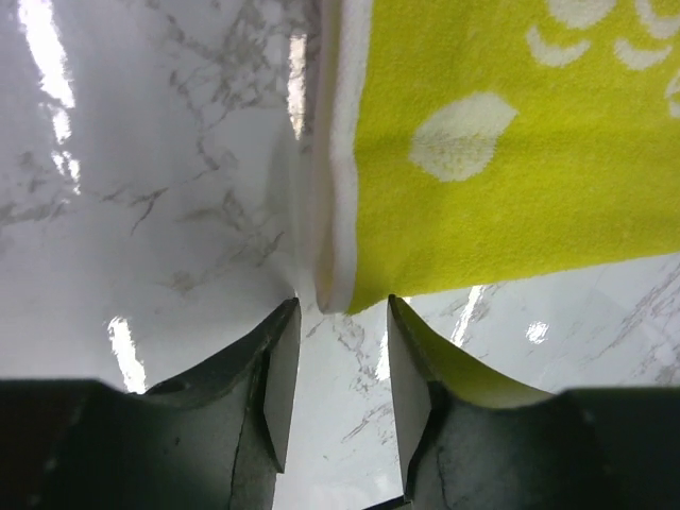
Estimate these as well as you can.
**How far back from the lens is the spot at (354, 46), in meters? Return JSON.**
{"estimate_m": 0.104}

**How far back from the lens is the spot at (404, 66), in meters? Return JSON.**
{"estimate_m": 0.111}

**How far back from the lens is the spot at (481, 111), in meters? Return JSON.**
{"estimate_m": 0.129}

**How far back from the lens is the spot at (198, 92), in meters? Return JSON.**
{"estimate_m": 0.102}

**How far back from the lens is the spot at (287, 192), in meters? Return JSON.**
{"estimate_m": 0.126}

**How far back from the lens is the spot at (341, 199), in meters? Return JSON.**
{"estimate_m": 0.123}

